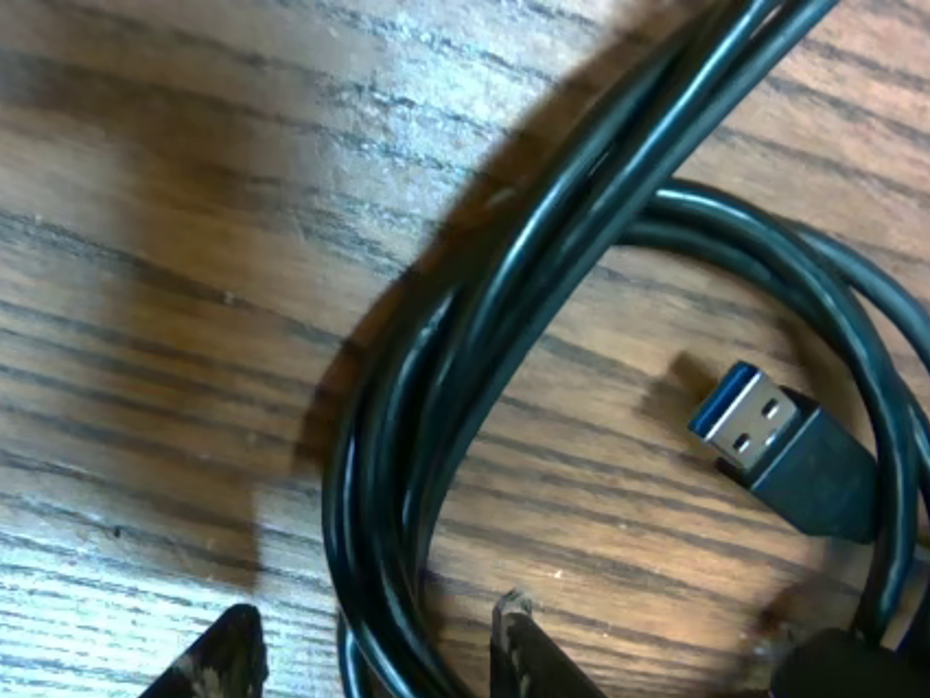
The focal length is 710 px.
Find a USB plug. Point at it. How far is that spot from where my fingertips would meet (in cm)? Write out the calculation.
Where the fingertips would meet: pixel (380, 647), depth ≈ 9.5 cm
USB plug: pixel (795, 458), depth ≈ 10.2 cm
Ahead = object depth - fingertip depth = 10.2 - 9.5 = 0.7 cm
Right of the fingertips ≈ 6.0 cm
Down from the fingertips ≈ -2.5 cm
Total distance = sqrt(ahead^2 + right^2 + down^2) = sqrt(0.7^2 + 6.0^2 + (-2.5)^2) = 6.5 cm
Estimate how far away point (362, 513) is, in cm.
9.9
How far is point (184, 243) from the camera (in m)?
0.090
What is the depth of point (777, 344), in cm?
11.1
